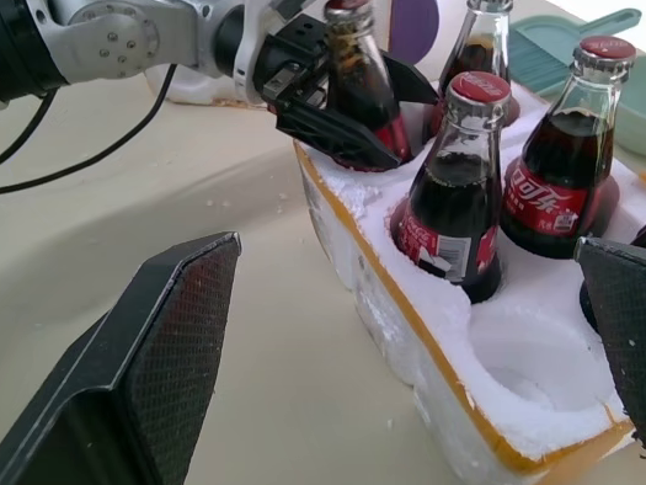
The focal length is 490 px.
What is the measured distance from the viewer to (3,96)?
0.29m

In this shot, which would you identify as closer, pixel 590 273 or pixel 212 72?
pixel 590 273

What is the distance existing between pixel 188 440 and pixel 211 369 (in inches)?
0.51

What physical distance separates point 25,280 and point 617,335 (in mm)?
408

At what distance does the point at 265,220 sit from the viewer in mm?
413

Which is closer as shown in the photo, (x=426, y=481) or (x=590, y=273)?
(x=590, y=273)

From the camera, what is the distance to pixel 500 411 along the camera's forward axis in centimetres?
19.9

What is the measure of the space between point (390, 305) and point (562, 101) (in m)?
0.14

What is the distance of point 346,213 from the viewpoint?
28.8 centimetres

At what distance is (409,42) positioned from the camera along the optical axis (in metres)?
0.50

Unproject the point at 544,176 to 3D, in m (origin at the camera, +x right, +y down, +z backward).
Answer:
(0.122, -0.036, -0.261)

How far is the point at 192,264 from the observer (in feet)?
0.26

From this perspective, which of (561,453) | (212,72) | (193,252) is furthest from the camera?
(212,72)

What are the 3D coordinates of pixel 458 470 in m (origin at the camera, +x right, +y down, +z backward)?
(0.073, 0.124, -0.263)

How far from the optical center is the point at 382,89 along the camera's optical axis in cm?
28.7

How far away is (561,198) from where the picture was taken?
26.2cm

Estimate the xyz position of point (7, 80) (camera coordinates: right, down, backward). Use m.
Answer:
(-0.187, -0.096, -0.286)

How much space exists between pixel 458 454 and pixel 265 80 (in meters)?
0.24

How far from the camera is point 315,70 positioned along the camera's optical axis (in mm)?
298

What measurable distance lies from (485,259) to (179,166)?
1.032 ft

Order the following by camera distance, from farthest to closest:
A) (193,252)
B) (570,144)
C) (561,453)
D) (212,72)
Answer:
1. (212,72)
2. (570,144)
3. (561,453)
4. (193,252)

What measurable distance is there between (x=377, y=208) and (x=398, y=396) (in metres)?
0.12
